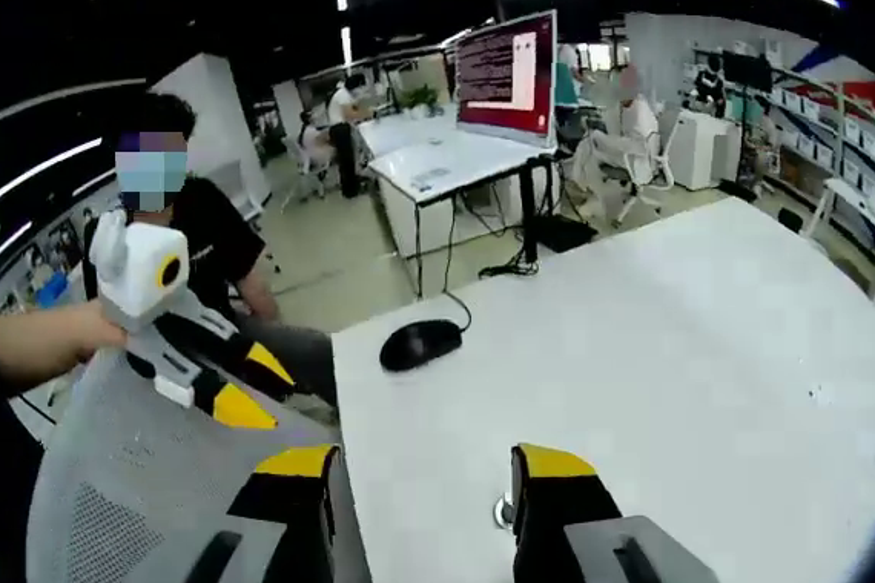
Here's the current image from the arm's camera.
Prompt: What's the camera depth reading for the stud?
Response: 250 millimetres

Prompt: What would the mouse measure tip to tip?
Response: 113 millimetres

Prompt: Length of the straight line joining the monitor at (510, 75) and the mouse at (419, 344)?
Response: 513 millimetres

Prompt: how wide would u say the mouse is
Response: 55 millimetres

